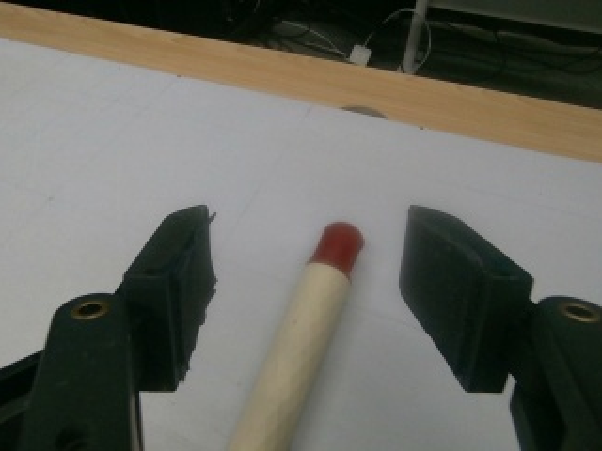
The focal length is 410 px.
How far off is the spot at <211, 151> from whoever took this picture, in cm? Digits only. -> 27.6
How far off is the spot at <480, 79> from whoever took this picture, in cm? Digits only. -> 154.2
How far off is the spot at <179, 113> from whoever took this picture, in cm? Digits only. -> 30.4
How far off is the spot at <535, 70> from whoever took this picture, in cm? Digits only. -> 158.7
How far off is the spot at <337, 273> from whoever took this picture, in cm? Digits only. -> 18.9
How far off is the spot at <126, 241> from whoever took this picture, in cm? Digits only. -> 22.7
